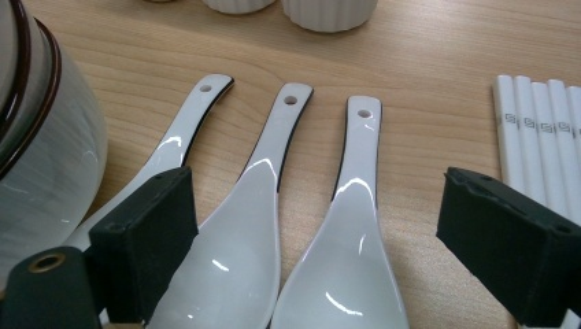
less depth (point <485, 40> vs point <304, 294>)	point <304, 294>
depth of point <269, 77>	17.3 cm
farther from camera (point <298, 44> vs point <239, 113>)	point <298, 44>
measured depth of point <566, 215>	12.0 cm
